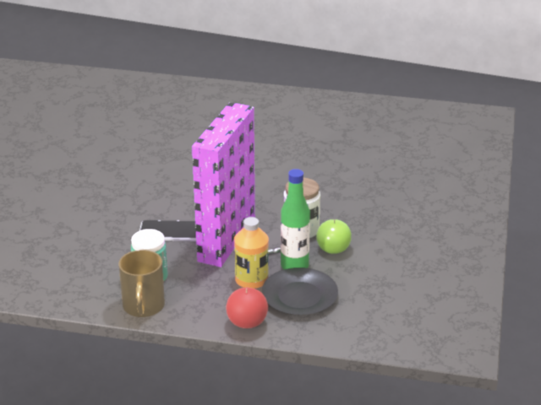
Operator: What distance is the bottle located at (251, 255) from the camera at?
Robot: 7.6 feet
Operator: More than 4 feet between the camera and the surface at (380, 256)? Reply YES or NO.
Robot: YES
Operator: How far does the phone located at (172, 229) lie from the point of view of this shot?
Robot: 8.3 feet
